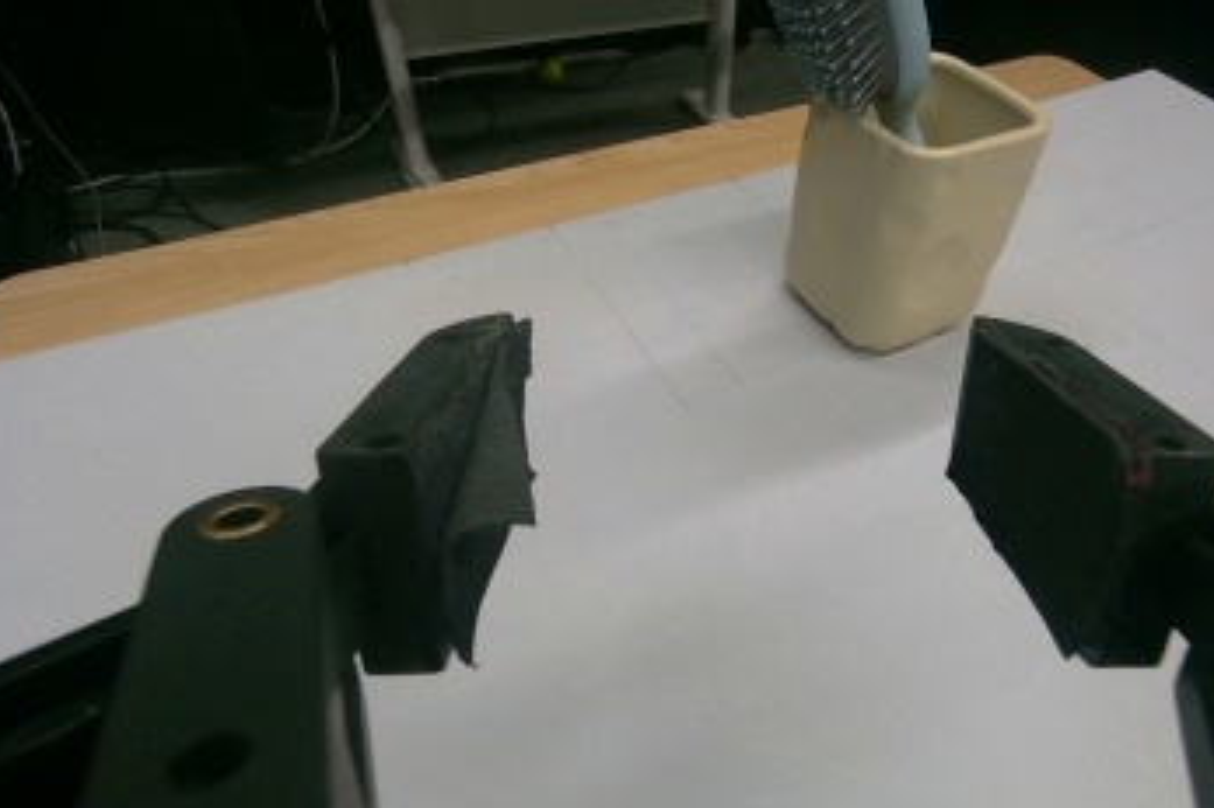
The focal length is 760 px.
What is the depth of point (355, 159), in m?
1.681
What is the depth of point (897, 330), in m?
0.351
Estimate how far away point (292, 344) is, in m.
0.346
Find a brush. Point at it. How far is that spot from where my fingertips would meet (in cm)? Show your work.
Where the fingertips would meet: pixel (737, 387), depth ≈ 10.8 cm
Brush: pixel (855, 40), depth ≈ 27.4 cm
Forward = object depth - fingertip depth = 27.4 - 10.8 = 16.6 cm
Right of the fingertips ≈ 5.0 cm
Down from the fingertips ≈ -13.3 cm
Total distance = √(forward² + right² + down²) = √(16.6² + 5.0² + (-13.3)²) = 21.9 cm
